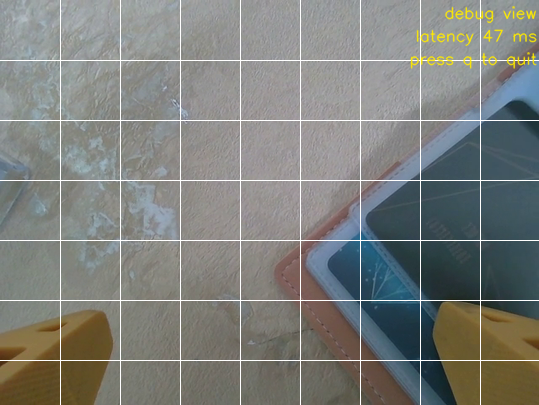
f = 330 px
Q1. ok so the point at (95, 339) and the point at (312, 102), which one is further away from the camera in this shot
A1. Of the point at (95, 339) and the point at (312, 102), the one with the larger depth is the point at (312, 102).

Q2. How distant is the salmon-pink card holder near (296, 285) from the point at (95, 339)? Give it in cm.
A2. The Euclidean distance from the point at (95, 339) to the salmon-pink card holder near (296, 285) measures 6.2 cm.

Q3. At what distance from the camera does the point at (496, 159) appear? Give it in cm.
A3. The range from the camera to the point at (496, 159) is 9.4 cm.

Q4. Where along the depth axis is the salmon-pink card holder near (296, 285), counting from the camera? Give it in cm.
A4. From the lens, the salmon-pink card holder near (296, 285) is about 11.2 cm away.

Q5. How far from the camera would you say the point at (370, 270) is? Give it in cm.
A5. Measured from the camera, the point at (370, 270) is 9.9 cm away.

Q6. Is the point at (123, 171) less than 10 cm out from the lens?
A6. nope

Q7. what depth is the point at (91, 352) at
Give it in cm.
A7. In camera coordinates, the point at (91, 352) has a depth of 8.6 cm.

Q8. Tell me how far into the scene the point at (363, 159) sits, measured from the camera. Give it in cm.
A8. Looking through the camera, the point at (363, 159) is about 11.6 cm away.

